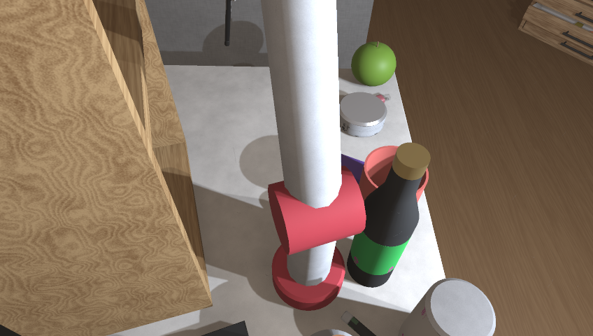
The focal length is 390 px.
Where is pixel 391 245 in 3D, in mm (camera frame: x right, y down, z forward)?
(101, 82, 414)

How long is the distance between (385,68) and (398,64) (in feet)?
4.05

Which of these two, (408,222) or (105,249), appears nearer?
(105,249)

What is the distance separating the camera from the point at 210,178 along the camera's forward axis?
0.61 metres

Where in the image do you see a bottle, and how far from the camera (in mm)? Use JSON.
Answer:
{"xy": [389, 218], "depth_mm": 388}

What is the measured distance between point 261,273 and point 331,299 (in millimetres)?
99

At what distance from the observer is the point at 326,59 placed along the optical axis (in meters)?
0.28

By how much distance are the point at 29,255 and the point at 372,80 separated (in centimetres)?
58.6

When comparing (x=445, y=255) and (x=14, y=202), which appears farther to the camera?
(x=445, y=255)

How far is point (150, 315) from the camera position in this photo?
0.45m

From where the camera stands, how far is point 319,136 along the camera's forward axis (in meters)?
0.31

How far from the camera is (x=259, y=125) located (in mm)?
683

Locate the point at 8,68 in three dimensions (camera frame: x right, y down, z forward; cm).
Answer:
(-13.9, -4.8, 18.7)

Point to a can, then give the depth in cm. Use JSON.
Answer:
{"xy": [361, 114], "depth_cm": 65.6}

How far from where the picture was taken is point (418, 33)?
2.01m

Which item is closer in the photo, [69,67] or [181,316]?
[69,67]

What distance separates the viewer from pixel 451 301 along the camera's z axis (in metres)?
0.37

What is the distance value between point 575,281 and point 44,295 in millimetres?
1394

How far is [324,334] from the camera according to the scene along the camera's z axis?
0.34 meters
